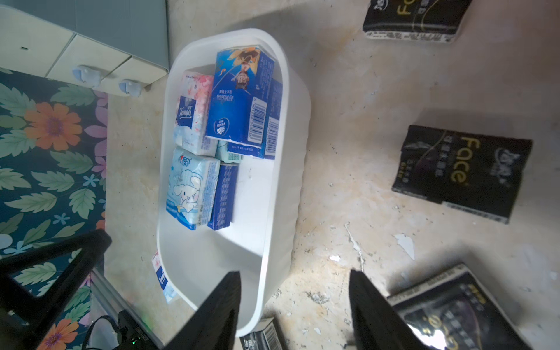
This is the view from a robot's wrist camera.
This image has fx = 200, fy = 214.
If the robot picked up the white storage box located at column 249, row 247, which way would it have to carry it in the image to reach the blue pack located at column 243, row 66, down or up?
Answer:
up
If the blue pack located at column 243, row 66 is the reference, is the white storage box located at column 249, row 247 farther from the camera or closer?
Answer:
farther
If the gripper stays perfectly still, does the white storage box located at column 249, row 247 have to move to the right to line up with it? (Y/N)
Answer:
Y
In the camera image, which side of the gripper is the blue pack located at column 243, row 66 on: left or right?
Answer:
left
